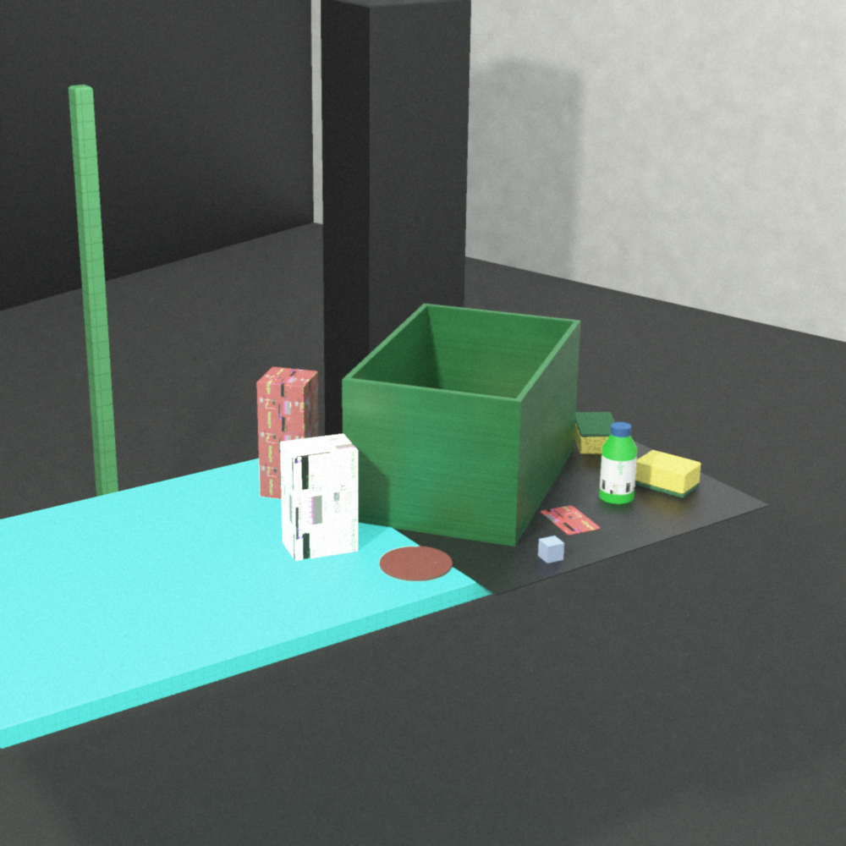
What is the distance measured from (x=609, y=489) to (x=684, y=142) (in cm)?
352.6

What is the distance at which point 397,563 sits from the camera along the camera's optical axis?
218.1cm

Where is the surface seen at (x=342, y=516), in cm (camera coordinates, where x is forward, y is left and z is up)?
(219.8, 11.2, -13.0)

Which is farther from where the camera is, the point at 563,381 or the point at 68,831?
the point at 68,831

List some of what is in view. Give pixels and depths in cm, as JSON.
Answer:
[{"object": "cube", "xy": [551, 549], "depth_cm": 219.2}, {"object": "sponge", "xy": [592, 431], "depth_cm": 256.0}]

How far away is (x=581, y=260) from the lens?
239.77 inches

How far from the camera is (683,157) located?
5687 millimetres

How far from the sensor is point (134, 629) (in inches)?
79.27

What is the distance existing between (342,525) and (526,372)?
499mm

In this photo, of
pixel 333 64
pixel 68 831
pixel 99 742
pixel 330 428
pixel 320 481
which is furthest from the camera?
pixel 330 428

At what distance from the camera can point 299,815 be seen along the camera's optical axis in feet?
9.563

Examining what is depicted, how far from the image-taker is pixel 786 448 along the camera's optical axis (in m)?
4.586

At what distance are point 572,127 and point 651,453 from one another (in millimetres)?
3675

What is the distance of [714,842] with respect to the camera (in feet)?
9.378

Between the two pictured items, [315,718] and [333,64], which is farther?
[333,64]

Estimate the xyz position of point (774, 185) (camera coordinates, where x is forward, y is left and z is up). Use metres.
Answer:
(5.494, -1.220, 0.824)

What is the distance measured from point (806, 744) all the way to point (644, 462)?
3.357 ft

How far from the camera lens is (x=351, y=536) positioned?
221.5 centimetres
